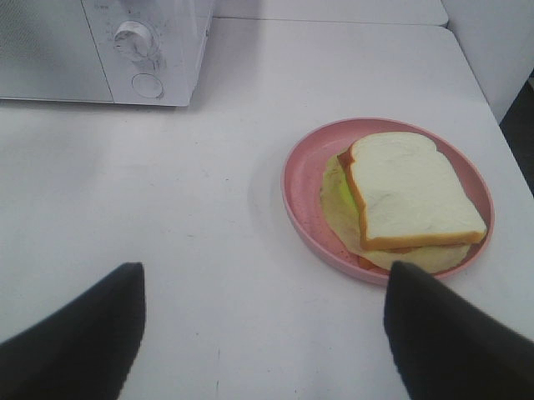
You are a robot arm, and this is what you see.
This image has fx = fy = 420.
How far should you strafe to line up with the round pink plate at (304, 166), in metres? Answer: Should be 0.049 m right.
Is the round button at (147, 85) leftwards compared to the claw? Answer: Yes.
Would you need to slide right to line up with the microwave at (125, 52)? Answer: No.
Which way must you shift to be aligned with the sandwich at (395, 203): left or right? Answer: Confirmed: right.
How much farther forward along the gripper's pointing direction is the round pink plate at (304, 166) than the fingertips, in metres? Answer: 0.336 m forward.
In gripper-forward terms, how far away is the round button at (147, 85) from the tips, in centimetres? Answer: 40.1 cm.
